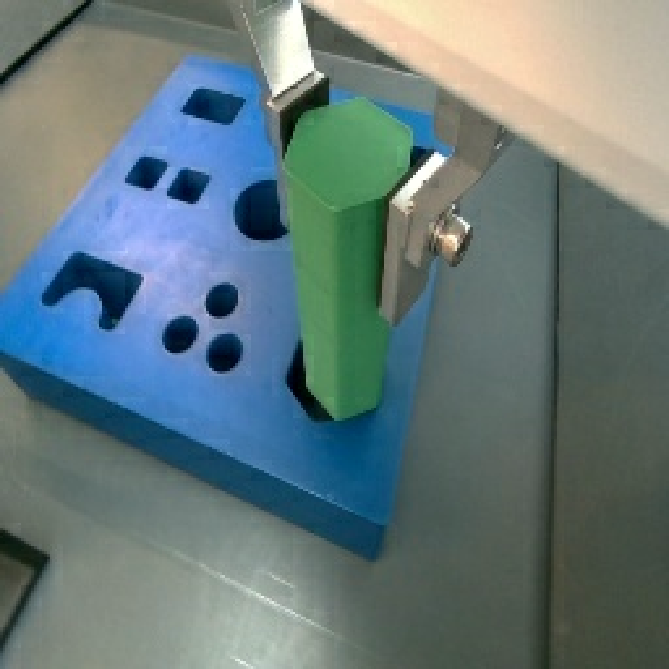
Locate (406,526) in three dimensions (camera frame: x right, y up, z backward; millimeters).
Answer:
(43, -78, -219)

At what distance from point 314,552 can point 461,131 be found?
17.2 centimetres

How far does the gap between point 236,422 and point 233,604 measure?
2.80 inches

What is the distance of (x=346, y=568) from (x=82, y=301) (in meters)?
0.179

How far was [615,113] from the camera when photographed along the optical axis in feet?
0.208

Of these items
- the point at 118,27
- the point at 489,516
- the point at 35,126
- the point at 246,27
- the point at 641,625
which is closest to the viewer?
the point at 246,27

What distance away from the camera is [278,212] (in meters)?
0.282

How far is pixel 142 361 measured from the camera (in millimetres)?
206

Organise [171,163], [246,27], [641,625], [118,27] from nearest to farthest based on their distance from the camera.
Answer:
[246,27], [641,625], [171,163], [118,27]

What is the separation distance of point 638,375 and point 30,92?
533 millimetres

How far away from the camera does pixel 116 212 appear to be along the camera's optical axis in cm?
25.3

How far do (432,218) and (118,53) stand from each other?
46.0 centimetres

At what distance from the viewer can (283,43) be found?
0.121m

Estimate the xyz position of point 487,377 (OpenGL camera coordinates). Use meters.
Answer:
(0.102, -0.021, -0.260)

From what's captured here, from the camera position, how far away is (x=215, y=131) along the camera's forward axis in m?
0.290

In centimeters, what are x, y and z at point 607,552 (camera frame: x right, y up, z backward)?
(13.0, -7.6, -18.8)

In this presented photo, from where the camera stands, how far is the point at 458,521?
0.220m

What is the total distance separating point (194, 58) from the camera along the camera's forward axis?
0.332 m

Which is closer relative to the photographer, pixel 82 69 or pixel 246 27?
pixel 246 27

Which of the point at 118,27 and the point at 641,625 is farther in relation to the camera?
the point at 118,27

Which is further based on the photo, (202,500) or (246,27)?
(202,500)

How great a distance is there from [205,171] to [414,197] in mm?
203

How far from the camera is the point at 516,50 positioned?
7.0 cm
